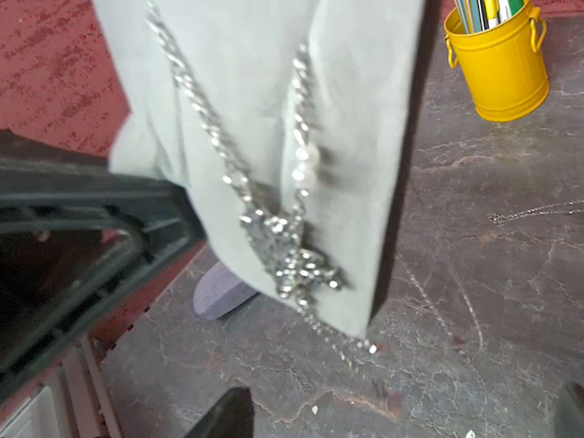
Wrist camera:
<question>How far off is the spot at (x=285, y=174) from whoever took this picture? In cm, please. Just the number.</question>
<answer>8.2</answer>
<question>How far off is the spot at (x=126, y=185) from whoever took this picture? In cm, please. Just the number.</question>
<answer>10.4</answer>
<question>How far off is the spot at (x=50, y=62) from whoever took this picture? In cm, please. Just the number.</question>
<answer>58.8</answer>
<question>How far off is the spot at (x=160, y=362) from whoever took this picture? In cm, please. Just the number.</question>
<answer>56.4</answer>
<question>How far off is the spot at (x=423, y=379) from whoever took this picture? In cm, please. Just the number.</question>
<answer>33.6</answer>
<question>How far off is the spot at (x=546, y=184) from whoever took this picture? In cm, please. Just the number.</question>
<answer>35.8</answer>
